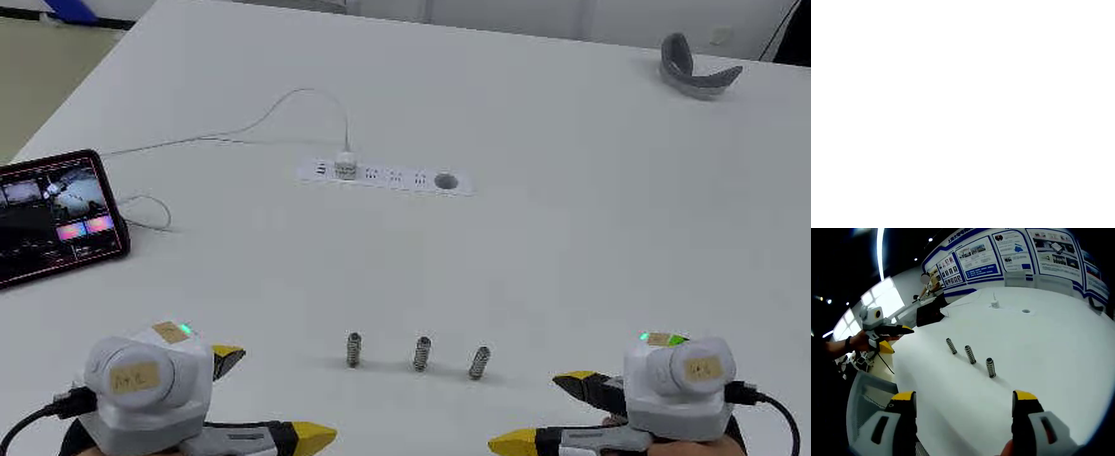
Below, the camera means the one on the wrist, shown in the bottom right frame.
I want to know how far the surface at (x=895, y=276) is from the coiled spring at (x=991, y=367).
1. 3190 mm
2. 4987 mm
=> 2.
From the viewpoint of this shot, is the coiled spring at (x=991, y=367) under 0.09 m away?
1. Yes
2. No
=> 2.
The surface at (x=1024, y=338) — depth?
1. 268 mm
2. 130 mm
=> 1.
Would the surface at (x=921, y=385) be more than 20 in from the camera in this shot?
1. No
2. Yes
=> 1.
